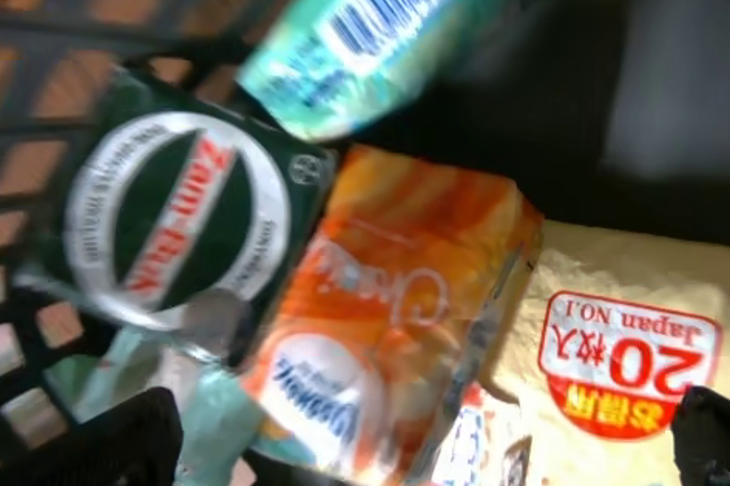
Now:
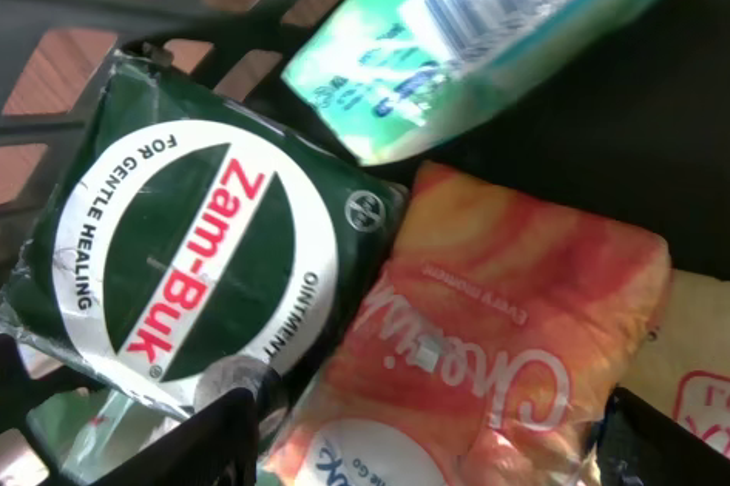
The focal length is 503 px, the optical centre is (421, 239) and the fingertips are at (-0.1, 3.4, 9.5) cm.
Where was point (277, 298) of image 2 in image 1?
[240, 243]
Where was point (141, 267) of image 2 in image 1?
[136, 226]
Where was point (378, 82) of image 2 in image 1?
[305, 80]
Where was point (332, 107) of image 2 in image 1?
[274, 101]
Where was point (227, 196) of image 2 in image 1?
[202, 168]
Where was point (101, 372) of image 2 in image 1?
[104, 308]
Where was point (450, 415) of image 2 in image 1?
[364, 321]
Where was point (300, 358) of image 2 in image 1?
[260, 288]
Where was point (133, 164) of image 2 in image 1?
[127, 148]
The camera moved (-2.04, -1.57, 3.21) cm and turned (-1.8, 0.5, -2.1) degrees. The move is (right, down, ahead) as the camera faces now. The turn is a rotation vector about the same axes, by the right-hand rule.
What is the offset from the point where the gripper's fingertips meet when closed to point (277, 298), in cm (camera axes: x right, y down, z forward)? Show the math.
Same point in image 1: (240, 243)
Lens distortion: small
Corrected for the turn = (240, 243) rotated by (1.8, -0.5, 2.1) degrees = (235, 220)
Parallax in y = 220 - 298 = -78 px
Pixels from centre = 220 - 239 = -19 px
Depth = (focal length * move down - pixels from centre * move ahead) / parallax = (503 * (-1.57) - (-19) * 3.21) / (-78) = (-789.71 - (-60.99)) / (-78) = -728.72 / (-78) = 9.3 cm
Right of the camera = (x - centre x) * depth / focal length = (277 - 421) * 9.3 / 503 = -2.7 cm
Down from the camera = (y - centre y) * depth / focal length = (298 - 239) * 9.3 / 503 = 1.1 cm
Offset = (right, down, depth) - fingertips = (-2.7, 1.1, 9.3) - (-0.1, 3.4, 9.5) = (-2.6, -2.3, -0.2) cm
Between the fingers? no
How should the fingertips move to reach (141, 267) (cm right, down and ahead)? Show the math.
Same point in image 1: (136, 226)
Lens distortion: small
Corrected for the turn = (136, 226) rotated by (1.8, -0.5, 2.1) degrees = (131, 199)
Parallax in y = 199 - 267 = -68 px
Pixels from centre = 199 - 239 = -40 px
Depth = (focal length * move down - pixels from centre * move ahead) / parallax = (503 * (-1.57) - (-40) * 3.21) / (-68) = (-789.71 - (-128.4)) / (-68) = -661.31 / (-68) = 9.7 cm
Right of the camera = (x - centre x) * depth / focal length = (141 - 421) * 9.7 / 503 = -5.4 cm
Down from the camera = (y - centre y) * depth / focal length = (267 - 239) * 9.7 / 503 = 0.5 cm
Offset = (right, down, depth) - fingertips = (-5.4, 0.5, 9.7) - (-0.1, 3.4, 9.5) = (-5.3, -2.9, 0.2) cm
Between the fingers? no
